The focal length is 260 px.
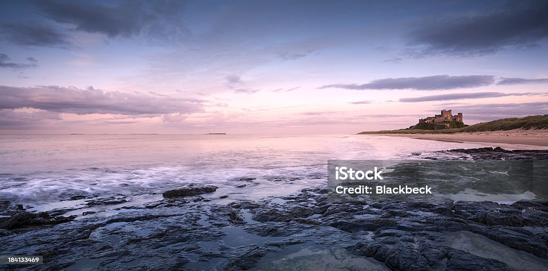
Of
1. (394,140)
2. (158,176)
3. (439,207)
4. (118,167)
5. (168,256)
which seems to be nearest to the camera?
(168,256)

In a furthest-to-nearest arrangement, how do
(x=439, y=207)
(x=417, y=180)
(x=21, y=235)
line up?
(x=417, y=180)
(x=439, y=207)
(x=21, y=235)

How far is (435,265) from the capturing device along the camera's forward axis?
3.46 meters

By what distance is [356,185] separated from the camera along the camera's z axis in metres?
9.02

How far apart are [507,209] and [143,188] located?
34.7 ft

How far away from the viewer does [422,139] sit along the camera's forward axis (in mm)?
53031

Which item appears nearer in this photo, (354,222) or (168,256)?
(168,256)

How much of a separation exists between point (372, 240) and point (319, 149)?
26740 mm

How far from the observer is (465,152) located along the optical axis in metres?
20.4

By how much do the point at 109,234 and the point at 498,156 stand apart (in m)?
20.1

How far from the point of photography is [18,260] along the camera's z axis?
12.9 feet

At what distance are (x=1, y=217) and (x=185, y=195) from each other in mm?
4083

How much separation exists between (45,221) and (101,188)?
4.37 meters

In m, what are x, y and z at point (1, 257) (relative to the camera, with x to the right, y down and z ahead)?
(-4.09, 1.84, 3.97)

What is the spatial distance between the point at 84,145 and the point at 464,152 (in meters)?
50.5

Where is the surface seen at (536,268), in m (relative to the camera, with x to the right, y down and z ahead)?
(3.34, 1.70, 3.37)

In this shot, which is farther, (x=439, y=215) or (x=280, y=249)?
(x=439, y=215)

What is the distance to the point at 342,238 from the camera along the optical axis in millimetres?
4605

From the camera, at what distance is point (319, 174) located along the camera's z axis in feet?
41.6

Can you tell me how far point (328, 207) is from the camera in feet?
21.3

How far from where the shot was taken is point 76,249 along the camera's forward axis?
4285 millimetres

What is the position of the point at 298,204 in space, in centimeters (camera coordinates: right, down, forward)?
(65, 181, 689)

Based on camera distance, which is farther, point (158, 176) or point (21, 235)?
point (158, 176)
